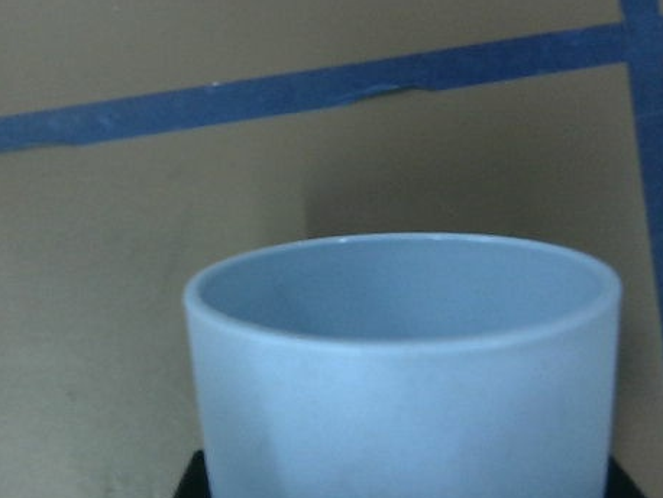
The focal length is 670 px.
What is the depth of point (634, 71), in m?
0.17
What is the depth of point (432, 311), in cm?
17.0
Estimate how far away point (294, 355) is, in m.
0.11
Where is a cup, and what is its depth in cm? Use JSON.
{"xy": [406, 388], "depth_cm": 10.8}
